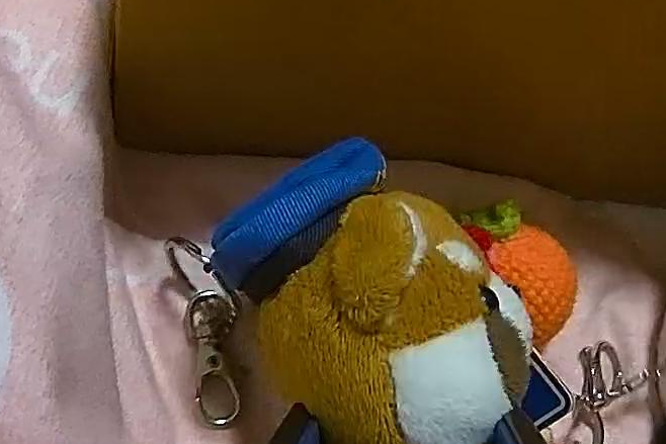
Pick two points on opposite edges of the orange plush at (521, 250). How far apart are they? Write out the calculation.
Physical span ≈ 4.2 cm
Endpoints: (494, 205), (566, 322)
Span in the image = sqrt((566 - 494)^2 + (322 - 205)^2) = 137 px
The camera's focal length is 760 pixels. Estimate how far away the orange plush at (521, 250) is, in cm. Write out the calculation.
Distance from the camera = focal length * physical span / span in the image = 760 * 4.2 / 137 = 23.3 cm
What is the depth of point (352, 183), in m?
0.156
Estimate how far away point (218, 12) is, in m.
0.177
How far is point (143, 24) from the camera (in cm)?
17.8
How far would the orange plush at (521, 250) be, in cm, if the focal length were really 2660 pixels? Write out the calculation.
Distance from the camera = focal length * physical span / span in the image = 2660 * 4.2 / 137 = 81.5 cm
